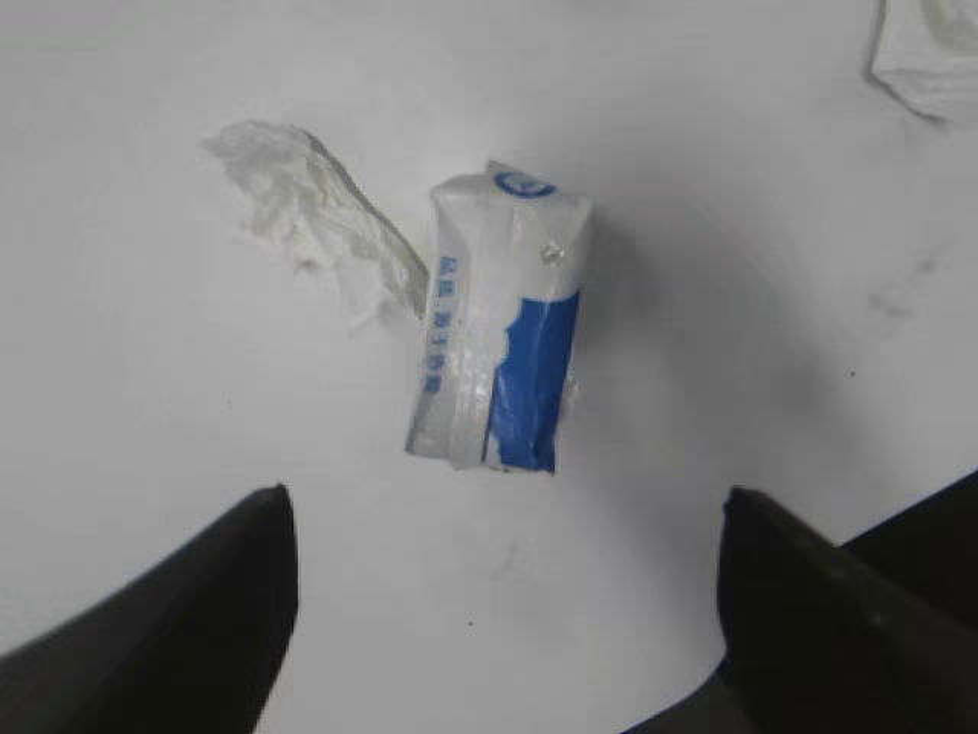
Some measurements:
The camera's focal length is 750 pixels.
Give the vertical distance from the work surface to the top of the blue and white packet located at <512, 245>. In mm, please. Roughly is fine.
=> 108 mm
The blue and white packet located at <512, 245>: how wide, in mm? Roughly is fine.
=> 35 mm
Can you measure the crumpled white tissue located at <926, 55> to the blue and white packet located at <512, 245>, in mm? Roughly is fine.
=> 166 mm
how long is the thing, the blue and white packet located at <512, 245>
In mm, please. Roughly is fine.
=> 70 mm
